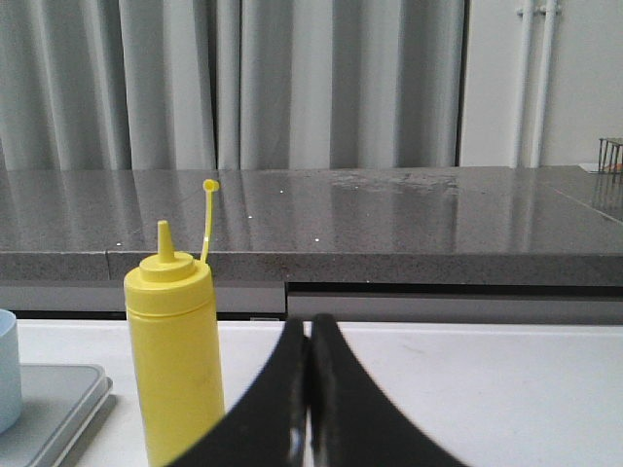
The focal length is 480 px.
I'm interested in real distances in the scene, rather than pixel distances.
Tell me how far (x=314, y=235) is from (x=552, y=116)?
752 millimetres

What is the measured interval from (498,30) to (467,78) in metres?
0.12

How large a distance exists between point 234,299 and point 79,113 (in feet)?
2.81

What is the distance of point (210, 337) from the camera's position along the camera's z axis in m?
0.35

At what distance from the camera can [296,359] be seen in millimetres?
91

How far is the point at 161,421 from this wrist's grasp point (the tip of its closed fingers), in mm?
281

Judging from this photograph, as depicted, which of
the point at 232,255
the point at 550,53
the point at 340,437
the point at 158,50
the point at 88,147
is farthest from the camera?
the point at 88,147

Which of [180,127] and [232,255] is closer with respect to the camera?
[232,255]

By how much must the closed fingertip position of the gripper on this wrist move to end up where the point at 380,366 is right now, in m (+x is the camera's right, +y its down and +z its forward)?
(0.073, 0.121, 0.394)

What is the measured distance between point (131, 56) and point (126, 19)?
8.1cm

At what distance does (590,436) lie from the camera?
0.40 meters

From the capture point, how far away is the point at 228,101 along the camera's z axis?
115.1 centimetres

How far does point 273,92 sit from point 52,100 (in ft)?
1.78

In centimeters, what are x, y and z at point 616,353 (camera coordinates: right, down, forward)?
(33.1, 14.1, 51.9)

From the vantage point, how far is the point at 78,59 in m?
1.19

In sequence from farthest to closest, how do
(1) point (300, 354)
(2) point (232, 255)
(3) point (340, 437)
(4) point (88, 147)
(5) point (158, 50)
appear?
(4) point (88, 147), (5) point (158, 50), (2) point (232, 255), (1) point (300, 354), (3) point (340, 437)

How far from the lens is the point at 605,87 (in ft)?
3.52

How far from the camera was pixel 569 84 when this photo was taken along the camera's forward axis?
1075 millimetres

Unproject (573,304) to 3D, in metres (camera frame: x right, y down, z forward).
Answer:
(0.321, 0.099, 0.586)

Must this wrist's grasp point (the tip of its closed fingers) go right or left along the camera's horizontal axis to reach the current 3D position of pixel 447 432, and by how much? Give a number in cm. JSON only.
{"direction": "right", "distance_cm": 11.6}

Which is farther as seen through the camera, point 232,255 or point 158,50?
point 158,50

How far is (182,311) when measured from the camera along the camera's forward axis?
331 millimetres

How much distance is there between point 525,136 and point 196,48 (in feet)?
2.58

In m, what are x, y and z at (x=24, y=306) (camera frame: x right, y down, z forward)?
(-0.381, 0.114, 0.649)

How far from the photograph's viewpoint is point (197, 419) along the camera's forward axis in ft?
1.17

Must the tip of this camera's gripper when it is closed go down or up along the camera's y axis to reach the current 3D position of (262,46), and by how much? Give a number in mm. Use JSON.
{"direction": "up", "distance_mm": 442}

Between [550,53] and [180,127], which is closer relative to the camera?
[550,53]
